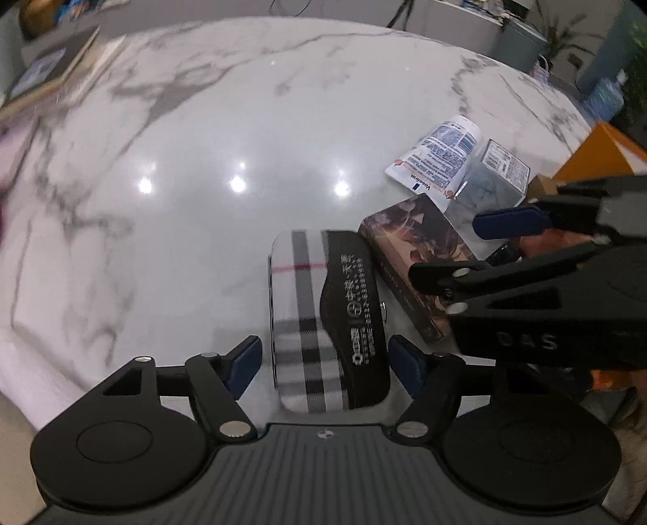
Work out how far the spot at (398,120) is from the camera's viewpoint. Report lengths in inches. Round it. Depth: 11in.
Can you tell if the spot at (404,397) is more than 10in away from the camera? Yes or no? No.
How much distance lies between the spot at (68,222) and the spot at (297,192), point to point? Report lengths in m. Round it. About 0.20m.
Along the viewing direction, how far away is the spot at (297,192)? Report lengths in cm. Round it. It's 22cm away.
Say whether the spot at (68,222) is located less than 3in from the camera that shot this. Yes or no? No.
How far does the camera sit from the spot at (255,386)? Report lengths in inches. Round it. It's about 6in away.
